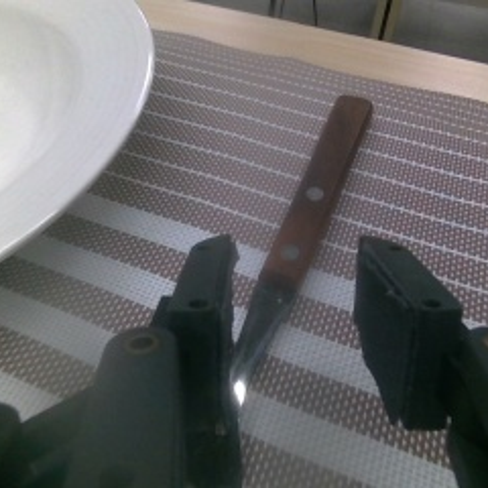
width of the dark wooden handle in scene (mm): 14
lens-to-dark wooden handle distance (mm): 156
